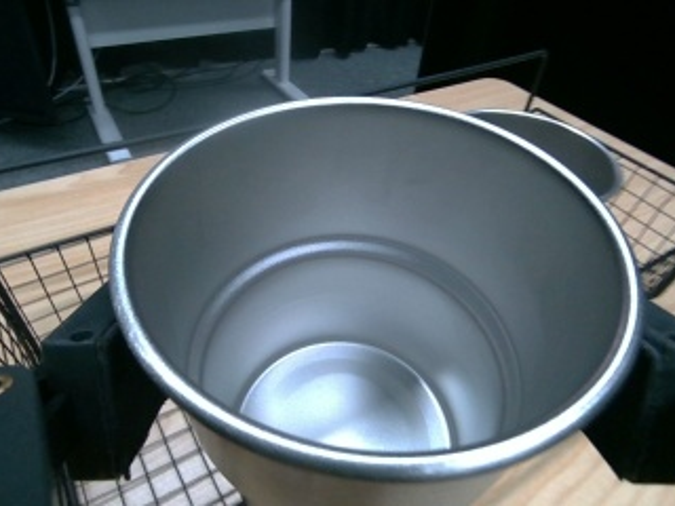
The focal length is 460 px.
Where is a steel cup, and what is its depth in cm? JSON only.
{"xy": [376, 306], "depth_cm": 11.6}
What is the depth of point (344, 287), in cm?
11.4
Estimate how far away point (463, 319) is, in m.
0.101
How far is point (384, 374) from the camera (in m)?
0.118
